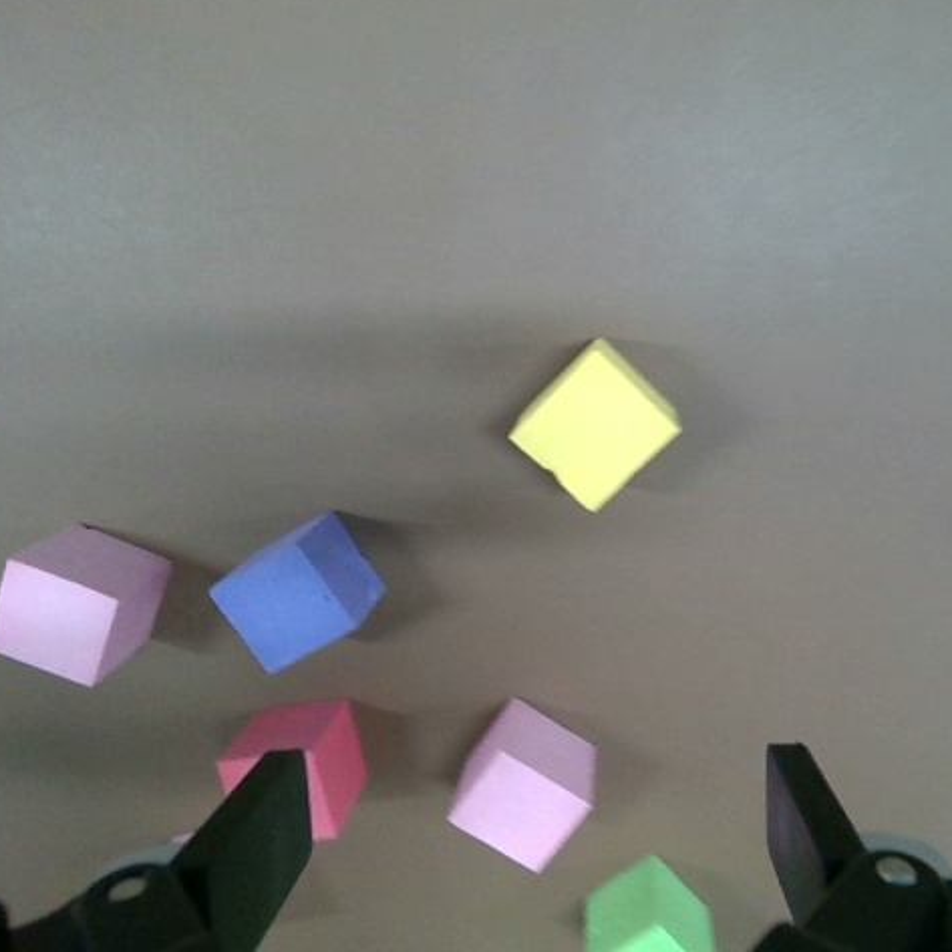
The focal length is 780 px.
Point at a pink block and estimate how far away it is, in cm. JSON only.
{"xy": [77, 600], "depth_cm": 42.4}
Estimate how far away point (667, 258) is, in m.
0.414
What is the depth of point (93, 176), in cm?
41.6
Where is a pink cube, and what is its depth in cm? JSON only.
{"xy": [319, 729], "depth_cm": 46.7}
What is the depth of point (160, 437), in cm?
45.7
